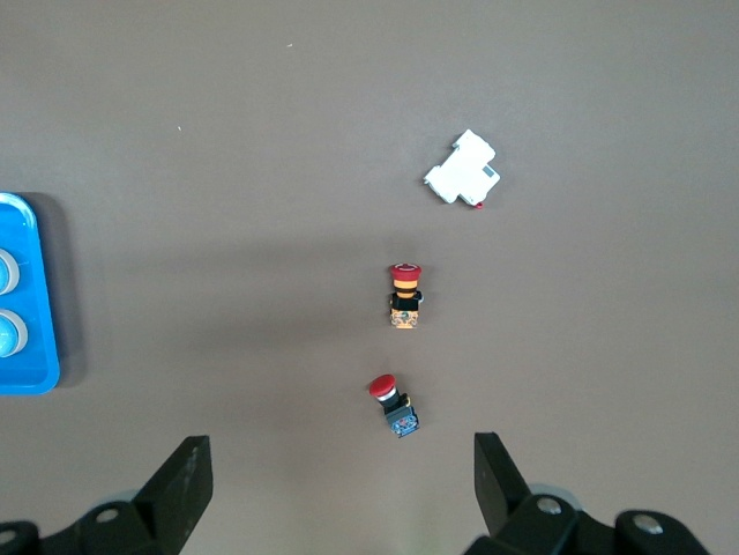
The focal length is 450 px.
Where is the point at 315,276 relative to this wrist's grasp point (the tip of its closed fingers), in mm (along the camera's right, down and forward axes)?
(-62, -63, 414)

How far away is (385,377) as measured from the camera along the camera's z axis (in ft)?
1.952

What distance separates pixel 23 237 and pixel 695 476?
96.6 cm

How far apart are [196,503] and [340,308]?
45.0 centimetres

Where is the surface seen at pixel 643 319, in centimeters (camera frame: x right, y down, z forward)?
(35.5, 5.3, 57.9)

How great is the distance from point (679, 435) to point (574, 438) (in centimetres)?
14.4

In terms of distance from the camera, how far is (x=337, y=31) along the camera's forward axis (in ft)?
1.699

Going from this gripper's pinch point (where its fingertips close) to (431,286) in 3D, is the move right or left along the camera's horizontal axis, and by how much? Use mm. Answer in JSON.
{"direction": "right", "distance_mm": 87}

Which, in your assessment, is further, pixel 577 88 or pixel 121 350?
pixel 121 350

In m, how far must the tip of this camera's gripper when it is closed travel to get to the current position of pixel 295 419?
0.485

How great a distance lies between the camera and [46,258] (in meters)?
0.580

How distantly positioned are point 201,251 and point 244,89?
20.7 centimetres

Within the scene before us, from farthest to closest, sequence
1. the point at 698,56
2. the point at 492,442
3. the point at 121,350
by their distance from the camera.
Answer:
1. the point at 121,350
2. the point at 698,56
3. the point at 492,442

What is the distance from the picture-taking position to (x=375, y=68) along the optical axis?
0.525 meters

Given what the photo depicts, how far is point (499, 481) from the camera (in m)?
0.118

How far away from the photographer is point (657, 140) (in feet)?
1.750

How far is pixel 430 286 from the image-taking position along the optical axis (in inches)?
22.72

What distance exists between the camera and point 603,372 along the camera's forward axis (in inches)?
23.43

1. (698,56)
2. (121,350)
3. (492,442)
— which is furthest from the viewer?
(121,350)

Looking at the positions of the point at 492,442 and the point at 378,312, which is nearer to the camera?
the point at 492,442

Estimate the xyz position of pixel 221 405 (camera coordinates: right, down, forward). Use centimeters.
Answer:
(-21.0, 17.5, 61.8)

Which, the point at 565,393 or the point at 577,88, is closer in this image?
the point at 577,88

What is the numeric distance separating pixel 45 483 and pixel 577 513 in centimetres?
79.8

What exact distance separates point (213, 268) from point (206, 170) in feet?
0.407

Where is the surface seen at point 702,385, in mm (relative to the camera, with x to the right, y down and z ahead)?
(444, 143, 595)

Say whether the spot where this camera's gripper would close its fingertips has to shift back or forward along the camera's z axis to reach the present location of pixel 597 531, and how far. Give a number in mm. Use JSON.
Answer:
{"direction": "back", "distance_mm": 62}

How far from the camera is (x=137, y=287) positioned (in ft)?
1.921
